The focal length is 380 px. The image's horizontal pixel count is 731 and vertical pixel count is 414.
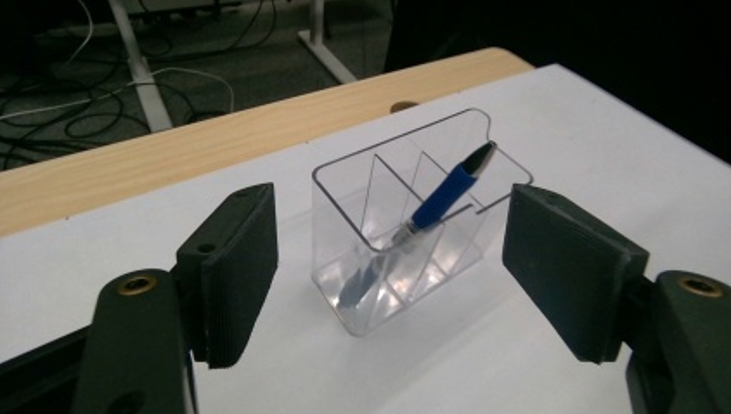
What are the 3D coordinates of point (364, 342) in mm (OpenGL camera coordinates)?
(-1, -88, -244)

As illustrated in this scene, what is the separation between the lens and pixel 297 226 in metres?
0.299

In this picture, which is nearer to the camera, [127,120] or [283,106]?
[283,106]

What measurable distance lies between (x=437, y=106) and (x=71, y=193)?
365 mm

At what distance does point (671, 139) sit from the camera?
0.437m

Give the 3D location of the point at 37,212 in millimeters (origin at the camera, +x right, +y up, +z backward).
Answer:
(-269, -4, -306)

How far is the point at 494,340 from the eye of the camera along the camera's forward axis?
254 mm

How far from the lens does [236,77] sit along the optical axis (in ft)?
5.004

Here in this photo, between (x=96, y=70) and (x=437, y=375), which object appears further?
(x=96, y=70)

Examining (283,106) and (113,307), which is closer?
(113,307)

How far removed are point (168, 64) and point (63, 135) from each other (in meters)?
0.513

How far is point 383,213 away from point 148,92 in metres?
1.417

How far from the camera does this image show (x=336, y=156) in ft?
1.167

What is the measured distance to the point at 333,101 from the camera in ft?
1.478

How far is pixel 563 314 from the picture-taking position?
8.5 centimetres

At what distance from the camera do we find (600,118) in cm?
44.9

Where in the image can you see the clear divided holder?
[406, 258]

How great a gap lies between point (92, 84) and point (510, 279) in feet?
5.370
